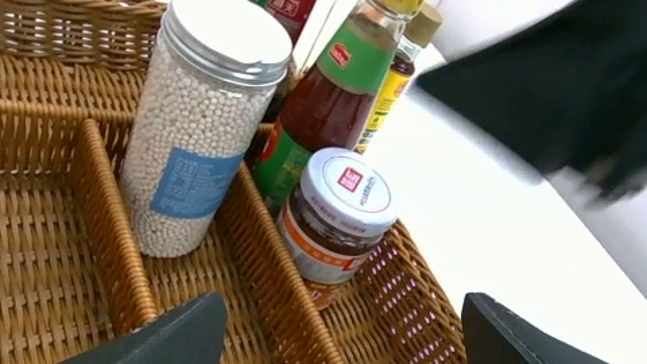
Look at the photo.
Prompt: With 0.06 metres more along my pointing direction, would I still be short of the white-lidded jar at <333, 212>? (yes/no)
Response: yes

Prompt: The white-lidded jar at <333, 212>, left or right of the fingertips, and how much, in m?
Response: left by 0.009 metres

